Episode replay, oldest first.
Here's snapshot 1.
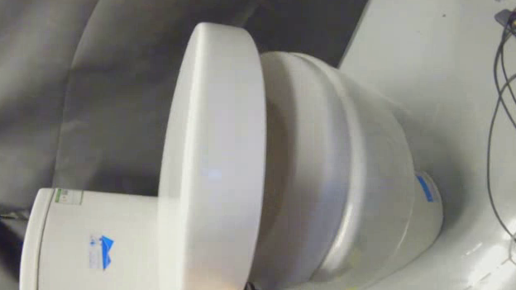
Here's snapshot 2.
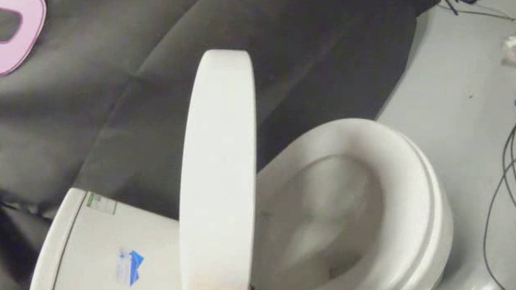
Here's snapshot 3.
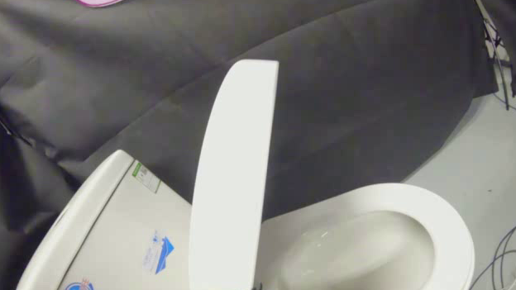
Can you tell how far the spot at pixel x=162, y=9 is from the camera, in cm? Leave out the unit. 52.4
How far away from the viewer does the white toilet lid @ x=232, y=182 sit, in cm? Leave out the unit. 13.1
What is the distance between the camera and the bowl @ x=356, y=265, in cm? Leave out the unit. 47.7
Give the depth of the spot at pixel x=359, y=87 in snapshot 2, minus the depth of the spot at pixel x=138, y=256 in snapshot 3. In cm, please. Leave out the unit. 44.8
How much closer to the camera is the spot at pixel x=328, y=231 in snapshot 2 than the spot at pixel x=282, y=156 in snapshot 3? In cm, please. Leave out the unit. 26.5
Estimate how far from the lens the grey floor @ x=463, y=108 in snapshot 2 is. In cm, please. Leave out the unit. 62.9
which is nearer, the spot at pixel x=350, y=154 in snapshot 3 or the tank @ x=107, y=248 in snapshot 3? tank @ x=107, y=248 in snapshot 3
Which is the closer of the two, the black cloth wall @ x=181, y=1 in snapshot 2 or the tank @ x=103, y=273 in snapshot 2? tank
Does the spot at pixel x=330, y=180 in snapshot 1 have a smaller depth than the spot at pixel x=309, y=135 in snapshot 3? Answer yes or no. Yes.
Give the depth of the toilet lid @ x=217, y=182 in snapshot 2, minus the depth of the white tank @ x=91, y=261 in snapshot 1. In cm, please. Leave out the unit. -26.9
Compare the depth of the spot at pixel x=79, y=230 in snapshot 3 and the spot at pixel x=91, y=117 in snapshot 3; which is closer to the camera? spot at pixel x=79, y=230 in snapshot 3
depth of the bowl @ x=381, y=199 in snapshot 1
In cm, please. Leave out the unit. 17.5
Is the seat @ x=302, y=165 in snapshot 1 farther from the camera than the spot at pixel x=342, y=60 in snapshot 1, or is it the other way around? spot at pixel x=342, y=60 in snapshot 1
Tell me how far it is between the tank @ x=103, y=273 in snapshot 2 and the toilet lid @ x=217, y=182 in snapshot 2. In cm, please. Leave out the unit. 41.4
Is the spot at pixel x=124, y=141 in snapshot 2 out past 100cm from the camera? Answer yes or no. No.
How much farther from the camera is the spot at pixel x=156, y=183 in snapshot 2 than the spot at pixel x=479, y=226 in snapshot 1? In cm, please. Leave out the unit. 37.1
